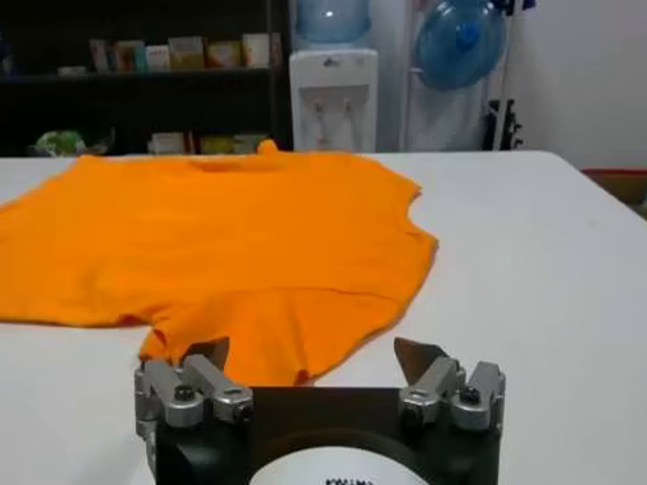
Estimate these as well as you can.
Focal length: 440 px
Q: I'm trying to figure out how much farther back the surface at 175,81 is than the surface at 510,306. Any idea, in centimetres? Round it. Return JSON.
A: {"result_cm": 150}
Q: Which one is less deep in the scene, the surface at 634,219 or the surface at 348,137? Return JSON.
A: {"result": "surface at 634,219"}
Q: What depth would a depth sensor at the camera report for the surface at 44,361, in centimetres? Round it. Return JSON.
A: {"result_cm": 30}
Q: What's the camera's distance to the surface at 251,29, in centimetres? Round it. Return JSON.
A: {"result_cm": 177}
Q: Quick one: depth of the surface at 341,171, in centimetres? Round it. Return JSON.
A: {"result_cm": 63}
